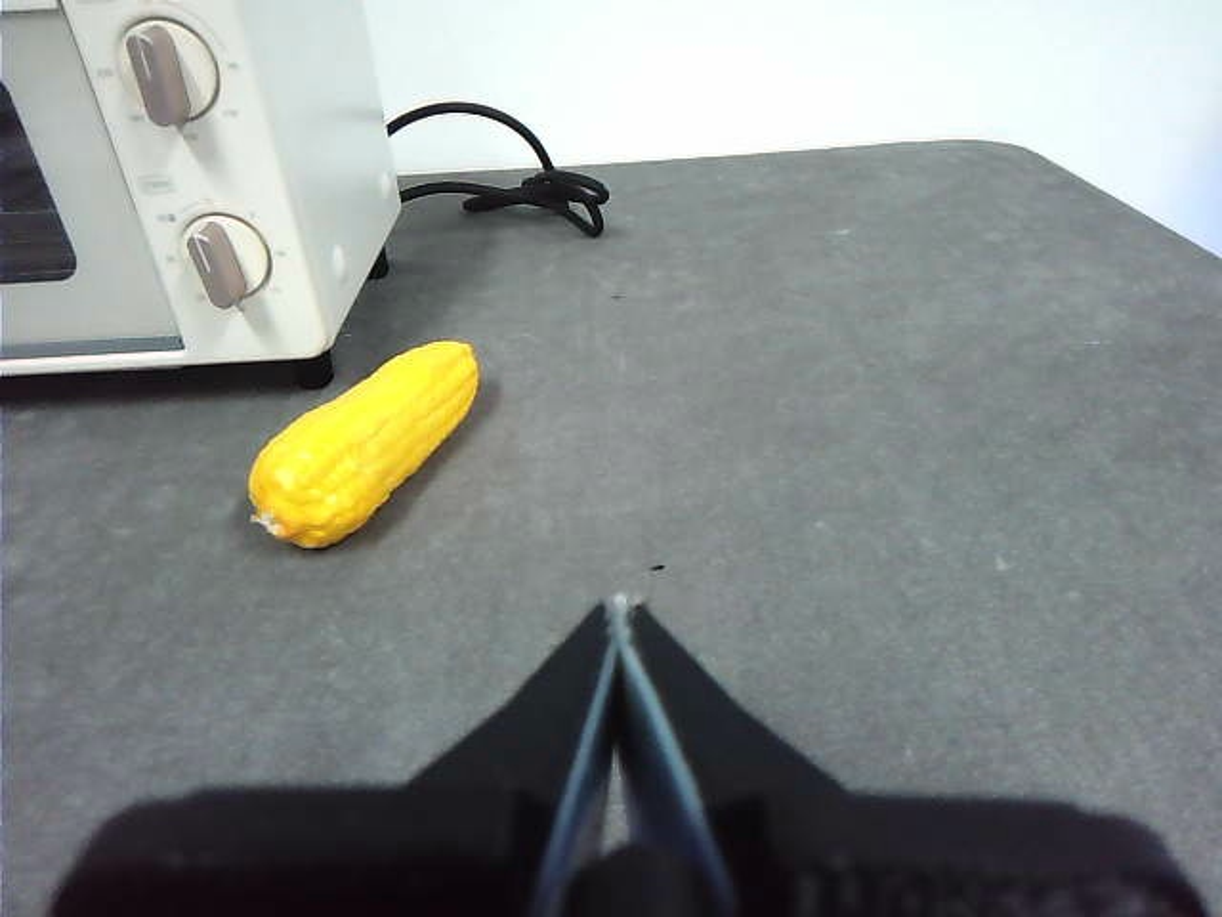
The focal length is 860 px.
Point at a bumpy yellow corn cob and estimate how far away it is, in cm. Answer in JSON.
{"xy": [365, 446], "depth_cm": 32.6}
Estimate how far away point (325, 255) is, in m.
0.405
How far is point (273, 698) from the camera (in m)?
0.271
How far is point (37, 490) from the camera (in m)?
0.367
